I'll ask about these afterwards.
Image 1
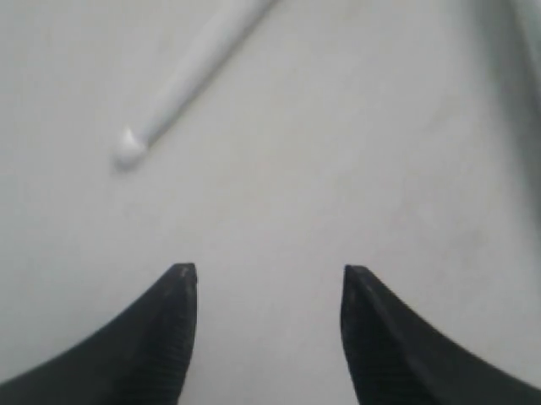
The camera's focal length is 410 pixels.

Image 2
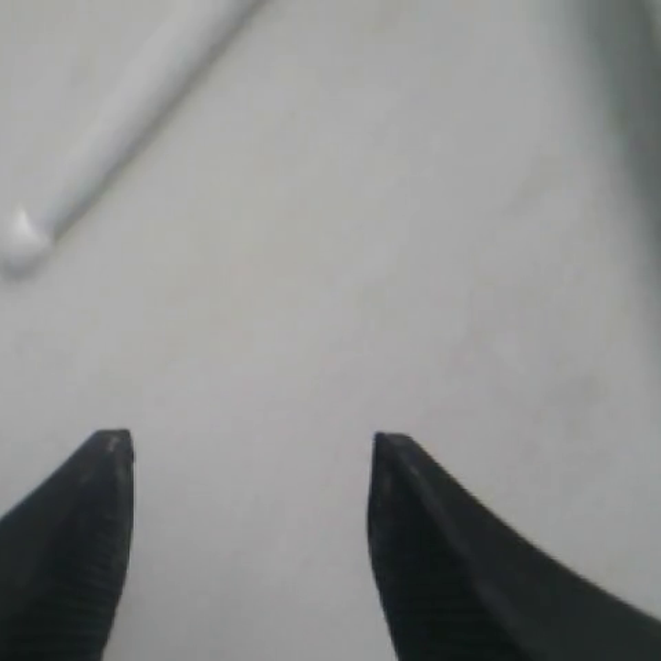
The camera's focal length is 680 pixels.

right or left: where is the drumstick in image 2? left
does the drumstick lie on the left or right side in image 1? left
